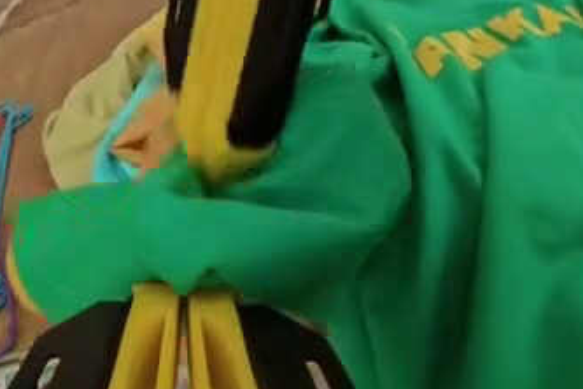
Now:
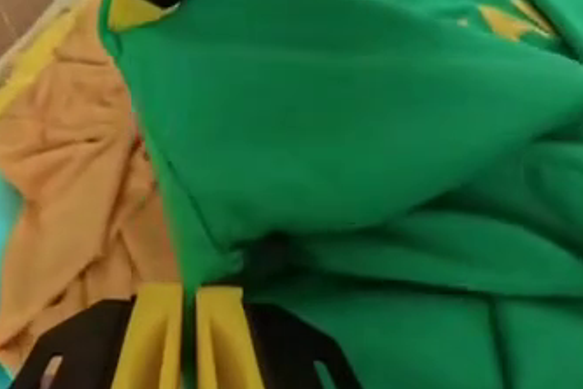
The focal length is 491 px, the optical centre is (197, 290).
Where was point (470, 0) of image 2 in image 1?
[530, 3]
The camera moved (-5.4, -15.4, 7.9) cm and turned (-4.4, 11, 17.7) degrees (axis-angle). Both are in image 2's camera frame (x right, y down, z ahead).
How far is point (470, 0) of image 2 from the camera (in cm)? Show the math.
Same point in image 1: (530, 3)
Lens distortion: too large to triangulate
Estimated depth ≈ 28.1 cm
